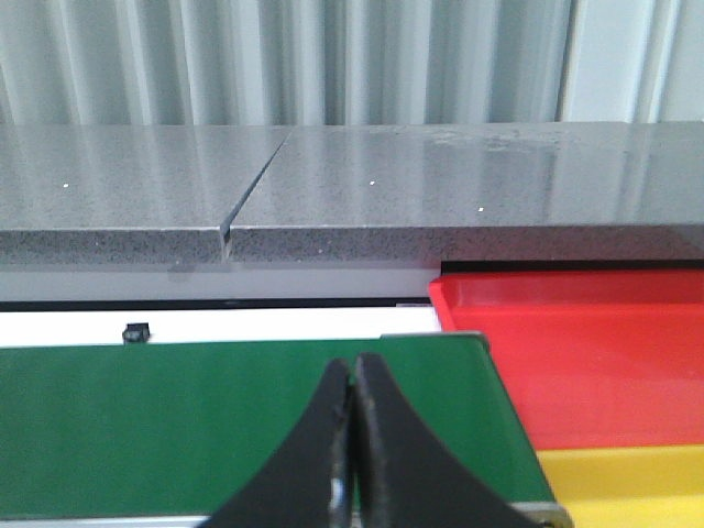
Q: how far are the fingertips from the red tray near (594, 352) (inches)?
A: 16.9
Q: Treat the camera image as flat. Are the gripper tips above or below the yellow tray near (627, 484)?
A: Above.
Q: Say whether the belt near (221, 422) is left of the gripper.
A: Yes.
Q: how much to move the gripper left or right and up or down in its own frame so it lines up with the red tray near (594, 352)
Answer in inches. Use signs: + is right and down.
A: [8.5, 7.2]
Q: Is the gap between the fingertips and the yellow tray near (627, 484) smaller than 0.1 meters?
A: No.
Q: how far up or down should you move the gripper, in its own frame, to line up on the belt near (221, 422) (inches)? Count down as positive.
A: 5.0
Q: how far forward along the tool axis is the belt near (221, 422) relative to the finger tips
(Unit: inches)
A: 6.2
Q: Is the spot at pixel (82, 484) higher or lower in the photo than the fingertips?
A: Lower.
